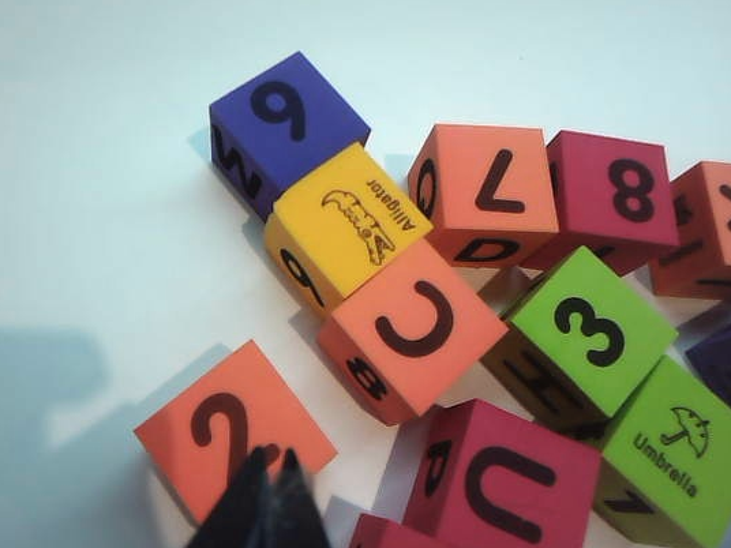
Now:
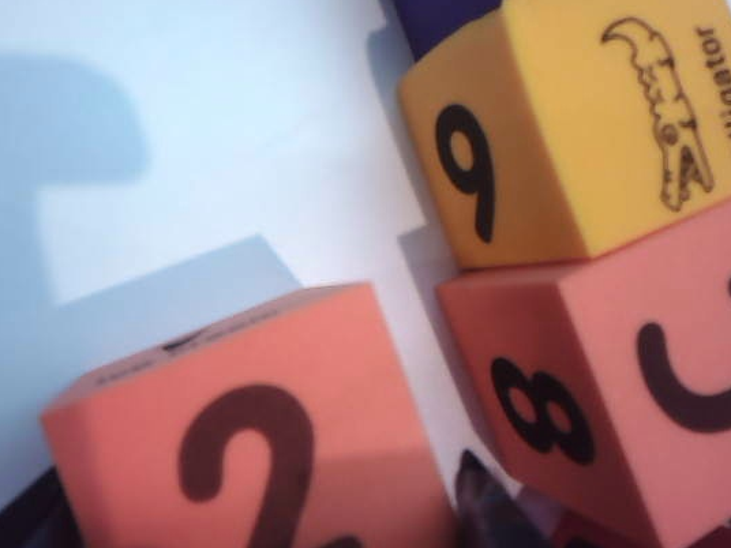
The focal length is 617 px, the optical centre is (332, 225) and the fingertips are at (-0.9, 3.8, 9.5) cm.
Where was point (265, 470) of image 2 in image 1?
[228, 427]
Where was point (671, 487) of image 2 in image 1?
[411, 386]
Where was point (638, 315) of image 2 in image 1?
[373, 315]
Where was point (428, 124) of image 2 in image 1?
[280, 259]
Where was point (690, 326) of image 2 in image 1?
[400, 312]
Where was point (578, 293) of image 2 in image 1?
[342, 315]
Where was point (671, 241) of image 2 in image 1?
[381, 278]
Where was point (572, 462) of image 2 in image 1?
[385, 396]
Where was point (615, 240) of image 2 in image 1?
[354, 287]
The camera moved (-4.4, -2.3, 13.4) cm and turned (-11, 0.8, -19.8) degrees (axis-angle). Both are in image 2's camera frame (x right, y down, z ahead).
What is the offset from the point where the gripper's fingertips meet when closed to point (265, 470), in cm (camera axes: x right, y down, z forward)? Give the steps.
Same point in image 1: (228, 427)
Lens distortion: small
Without the rotation = (228, 427) rotated by (11, -0.8, 19.8) degrees = (183, 259)
Disparity in y = 259 - 470 = -211 px
Pixels from centre = 259 - 225 = 34 px
Depth = (focal length * move down - pixels from centre * move ahead) / disparity = (617 * (-2.3) - 34 * 13.4) / (-211) = (-1419.1 - 455.6) / (-211) = -1874.7 / (-211) = 8.9 cm
Right of the camera = (x - centre x) * depth / focal length = (265 - 332) * 8.9 / 617 = -1.0 cm
Down from the camera = (y - centre y) * depth / focal length = (470 - 225) * 8.9 / 617 = 3.5 cm
Offset = (right, down, depth) - fingertips = (-1.0, 3.5, 8.9) - (-0.9, 3.8, 9.5) = (-0.1, -0.3, -0.6) cm
Between the fingers? yes
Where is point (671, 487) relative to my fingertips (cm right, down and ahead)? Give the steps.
Same point in image 1: (411, 386)
Lens distortion: small
Without the rotation = (411, 386) rotated by (11, -0.8, 19.8) degrees = (363, 281)
Disparity in x = 363 - 671 = -308 px
Pixels from centre = 363 - 332 = 31 px
Depth = (focal length * move right - pixels from centre * move ahead) / disparity = (617 * (-4.4) - 31 * 13.4) / (-308) = (-2714.8 - 415.4) / (-308) = -3130.2 / (-308) = 10.2 cm
Right of the camera = (x - centre x) * depth / focal length = (671 - 332) * 10.2 / 617 = 5.6 cm
Down from the camera = (y - centre y) * depth / focal length = (487 - 225) * 10.2 / 617 = 4.3 cm
Offset = (right, down, depth) - fingertips = (5.6, 4.3, 10.2) - (-0.9, 3.8, 9.5) = (6.5, 0.5, 0.7) cm
Between the fingers? no
